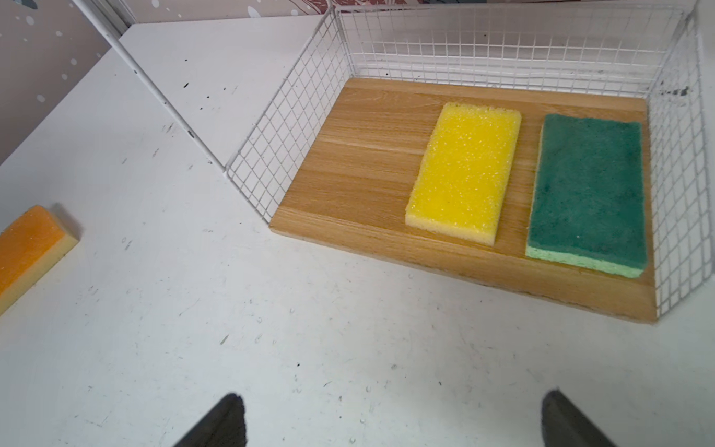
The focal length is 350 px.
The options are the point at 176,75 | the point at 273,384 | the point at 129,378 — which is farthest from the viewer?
the point at 176,75

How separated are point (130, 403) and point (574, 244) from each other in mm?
339

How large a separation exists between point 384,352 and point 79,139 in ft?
1.60

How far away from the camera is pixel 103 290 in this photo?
1.164ft

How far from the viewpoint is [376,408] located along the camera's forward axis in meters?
0.24

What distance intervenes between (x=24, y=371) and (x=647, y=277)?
490mm

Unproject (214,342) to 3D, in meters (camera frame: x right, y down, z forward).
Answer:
(-0.110, 0.087, 0.295)

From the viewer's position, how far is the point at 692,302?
0.689ft

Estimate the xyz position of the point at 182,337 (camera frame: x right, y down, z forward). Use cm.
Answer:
(-13.9, 8.6, 30.6)

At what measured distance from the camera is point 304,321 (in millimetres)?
281

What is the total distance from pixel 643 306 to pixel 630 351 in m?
0.03

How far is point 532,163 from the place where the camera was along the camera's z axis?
27.8cm

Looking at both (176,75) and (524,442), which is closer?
(524,442)

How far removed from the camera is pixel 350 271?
0.29 meters

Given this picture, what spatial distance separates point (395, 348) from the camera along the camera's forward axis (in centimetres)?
25.2

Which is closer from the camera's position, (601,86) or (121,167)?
(601,86)

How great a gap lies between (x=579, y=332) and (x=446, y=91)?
235mm

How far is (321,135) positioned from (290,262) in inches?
4.89

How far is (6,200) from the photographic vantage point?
0.47 metres

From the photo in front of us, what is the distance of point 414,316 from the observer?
10.19 inches

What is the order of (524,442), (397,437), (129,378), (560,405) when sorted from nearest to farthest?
(560,405) < (524,442) < (397,437) < (129,378)

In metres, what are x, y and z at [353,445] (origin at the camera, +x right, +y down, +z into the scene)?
(-0.001, 0.131, 0.230)
